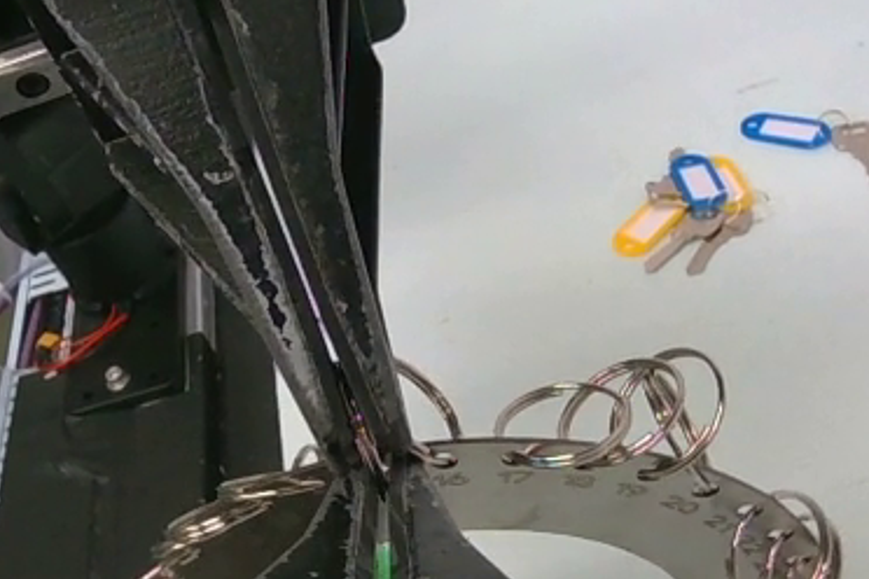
my fingertips and the yellow tag @ (655, 218): how far apart (meters)? Number only.
0.388
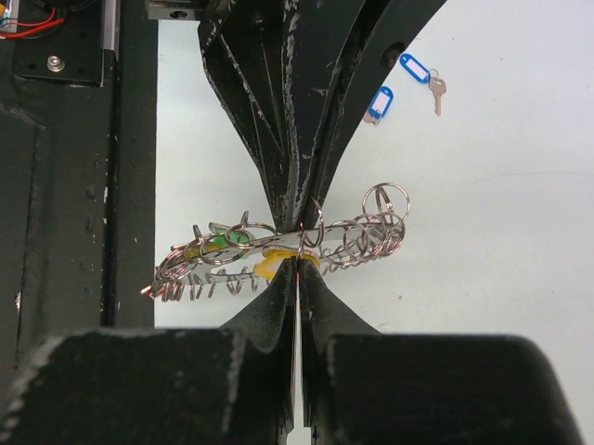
my fingertips and the yellow tag @ (264, 269): how far apart (meters)? Number only.
0.017
